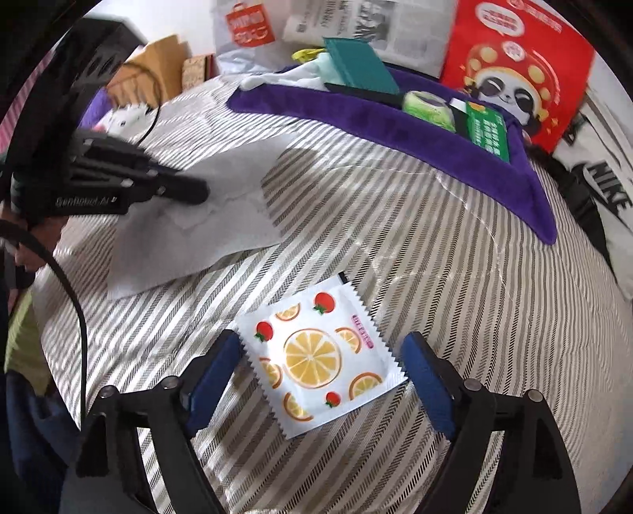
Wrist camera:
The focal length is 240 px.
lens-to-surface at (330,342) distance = 12 centimetres
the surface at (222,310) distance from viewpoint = 12 centimetres
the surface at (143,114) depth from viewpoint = 73 centimetres
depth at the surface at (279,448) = 9 centimetres
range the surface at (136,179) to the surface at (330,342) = 15 centimetres
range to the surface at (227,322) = 12 centimetres
